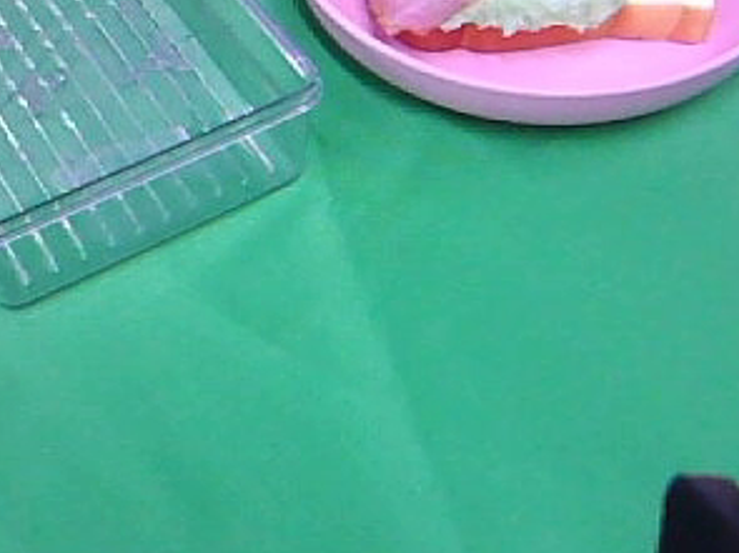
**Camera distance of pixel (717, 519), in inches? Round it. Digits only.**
4

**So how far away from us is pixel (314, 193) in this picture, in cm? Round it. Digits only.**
45

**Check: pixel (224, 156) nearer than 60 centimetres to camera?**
Yes.

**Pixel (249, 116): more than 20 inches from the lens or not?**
No.

